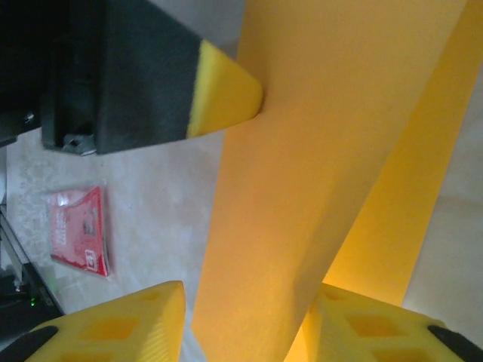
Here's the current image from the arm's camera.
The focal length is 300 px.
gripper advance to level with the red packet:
0.172 m.
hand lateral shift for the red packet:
Left: 0.156 m.
